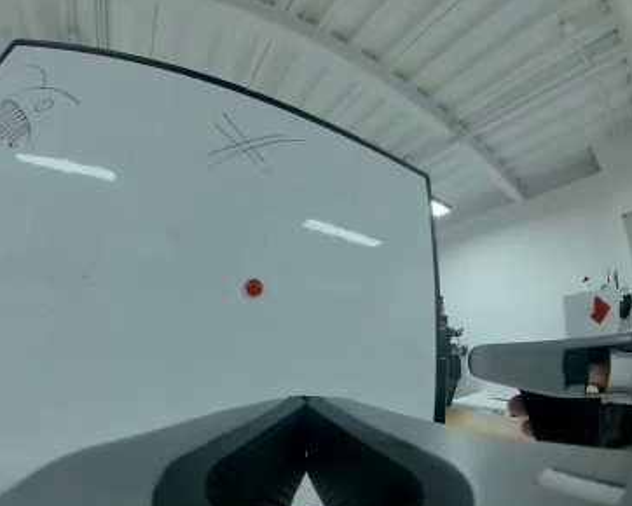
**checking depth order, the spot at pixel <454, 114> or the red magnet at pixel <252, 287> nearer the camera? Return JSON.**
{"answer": "red magnet at pixel <252, 287>"}

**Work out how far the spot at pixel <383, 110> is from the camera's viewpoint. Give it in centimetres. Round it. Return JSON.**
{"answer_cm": 228}

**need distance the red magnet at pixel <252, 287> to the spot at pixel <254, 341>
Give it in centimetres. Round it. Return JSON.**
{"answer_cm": 10}

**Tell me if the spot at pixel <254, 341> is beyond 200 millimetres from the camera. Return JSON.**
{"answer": true}

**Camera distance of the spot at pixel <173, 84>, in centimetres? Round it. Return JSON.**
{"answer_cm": 47}

